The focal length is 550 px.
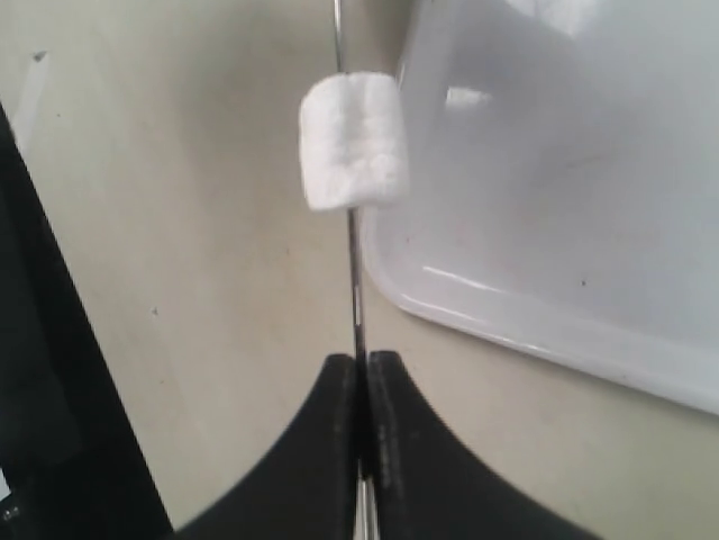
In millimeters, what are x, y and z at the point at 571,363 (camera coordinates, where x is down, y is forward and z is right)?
(41, 197, 76)

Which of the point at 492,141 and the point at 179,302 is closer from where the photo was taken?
the point at 492,141

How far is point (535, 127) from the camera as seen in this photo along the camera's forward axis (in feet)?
0.675

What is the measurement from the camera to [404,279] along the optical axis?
0.225 meters

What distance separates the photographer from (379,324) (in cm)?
23.5

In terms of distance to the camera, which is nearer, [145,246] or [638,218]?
[638,218]

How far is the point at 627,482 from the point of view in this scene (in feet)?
0.627

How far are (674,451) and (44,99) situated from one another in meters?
0.373

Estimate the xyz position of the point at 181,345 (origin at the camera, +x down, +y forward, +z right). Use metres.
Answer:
(0.051, 0.288, -0.091)

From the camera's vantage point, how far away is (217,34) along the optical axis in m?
0.280

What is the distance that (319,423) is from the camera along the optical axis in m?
0.087

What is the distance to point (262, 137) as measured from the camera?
266 millimetres

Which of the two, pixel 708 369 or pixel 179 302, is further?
pixel 179 302

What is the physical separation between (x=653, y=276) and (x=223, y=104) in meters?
0.206

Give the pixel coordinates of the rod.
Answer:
[357, 280]

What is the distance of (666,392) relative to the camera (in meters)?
0.184

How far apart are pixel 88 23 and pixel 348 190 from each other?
0.307m

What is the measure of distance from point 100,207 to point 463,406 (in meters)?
0.230
